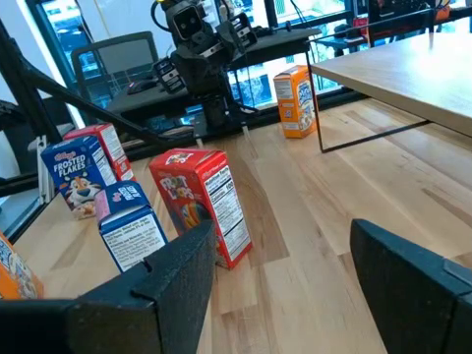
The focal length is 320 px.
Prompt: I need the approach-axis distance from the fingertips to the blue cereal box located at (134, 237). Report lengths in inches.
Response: Approx. 4.4 inches

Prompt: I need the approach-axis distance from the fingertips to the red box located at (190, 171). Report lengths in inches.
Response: Approx. 7.0 inches

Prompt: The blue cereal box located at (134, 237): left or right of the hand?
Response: Left

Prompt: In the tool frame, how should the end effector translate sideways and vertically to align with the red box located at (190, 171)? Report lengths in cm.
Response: 7.1 centimetres left and 4.1 centimetres down

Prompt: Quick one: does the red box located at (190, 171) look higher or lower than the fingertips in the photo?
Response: Higher

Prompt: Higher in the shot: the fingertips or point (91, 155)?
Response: Point (91, 155)

